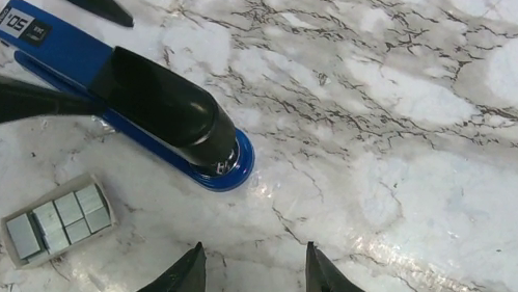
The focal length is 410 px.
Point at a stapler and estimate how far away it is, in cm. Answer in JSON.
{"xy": [150, 103], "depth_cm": 17.0}
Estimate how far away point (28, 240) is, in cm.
21.9
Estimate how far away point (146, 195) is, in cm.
22.8
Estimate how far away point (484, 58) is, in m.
0.229
